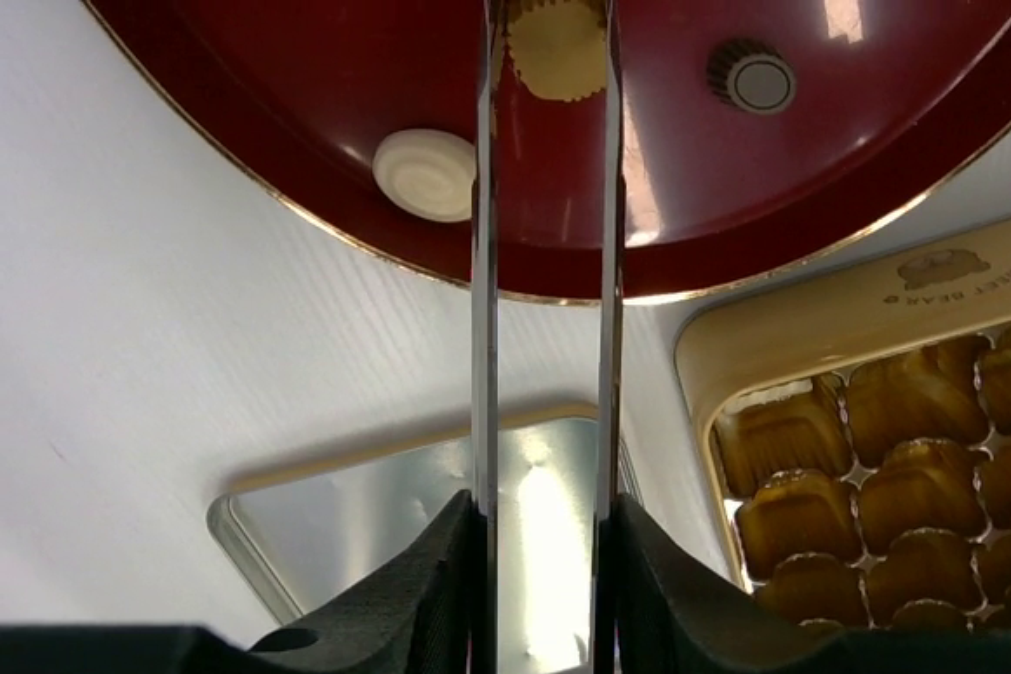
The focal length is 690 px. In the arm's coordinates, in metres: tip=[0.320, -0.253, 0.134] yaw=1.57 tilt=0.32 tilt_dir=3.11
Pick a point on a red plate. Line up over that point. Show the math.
Red plate: at (296, 86)
Spot straight below the gripper: (541, 301)
Error right in the picture ≈ -0.075 m
Error up in the picture ≈ 0.071 m
Picture right, in the arm's axes = (cos(yaw), sin(yaw)) = (cos(1.57), sin(1.57)) = (0.001, 1.000)
Picture up, in the arm's axes = (-sin(yaw), cos(yaw)) = (-1.000, 0.001)
Move = error right · picture right + error up · picture up = -0.075 · (0.001, 1.000) + 0.071 · (-1.000, 0.001) = (-0.071, -0.075) m
New position = tip + move = (0.320, -0.253) + (-0.071, -0.075) = (0.249, -0.328) m
Distance to move = √((-0.071)² + (-0.075)²) = 0.103 m
Lined up to begin with (within 0.02 m)? 0.103 ≥ 0.02, so no
